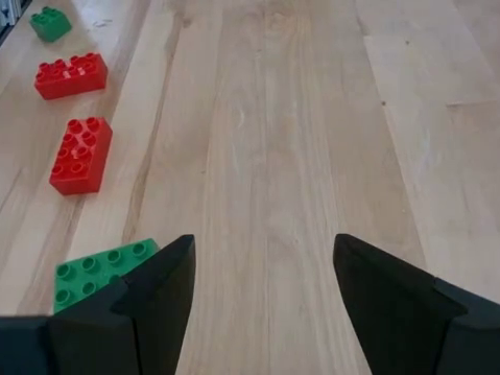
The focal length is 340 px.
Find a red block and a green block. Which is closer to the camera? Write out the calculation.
Red block: pixel (77, 170), depth ≈ 24.7 cm
Green block: pixel (87, 273), depth ≈ 20.3 cm
Comparison: 20.3 < 24.7
Closer: green block
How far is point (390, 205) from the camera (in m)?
0.220
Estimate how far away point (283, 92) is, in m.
0.293
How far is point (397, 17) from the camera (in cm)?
32.9
